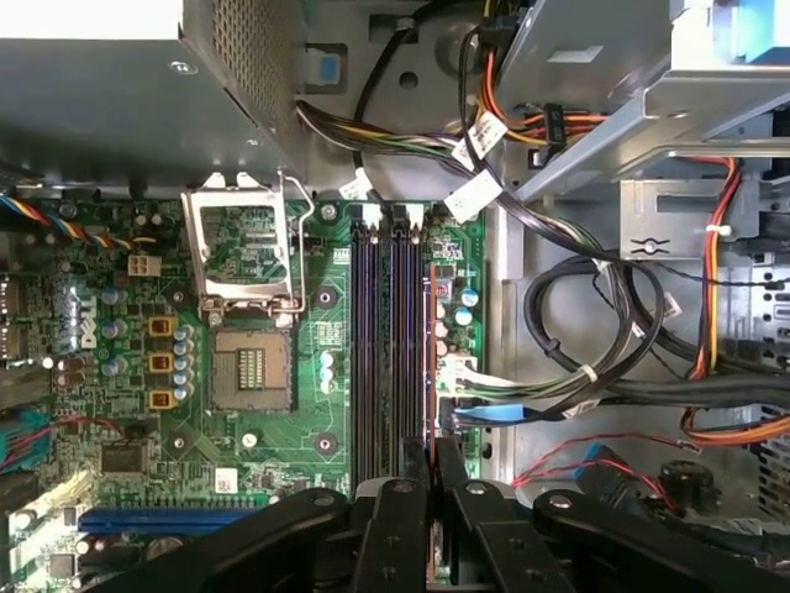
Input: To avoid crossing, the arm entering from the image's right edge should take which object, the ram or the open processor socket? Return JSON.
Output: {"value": "the ram"}
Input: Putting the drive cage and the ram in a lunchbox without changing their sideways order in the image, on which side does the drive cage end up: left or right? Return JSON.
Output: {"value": "right"}
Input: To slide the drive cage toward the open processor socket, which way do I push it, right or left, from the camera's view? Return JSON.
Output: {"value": "left"}
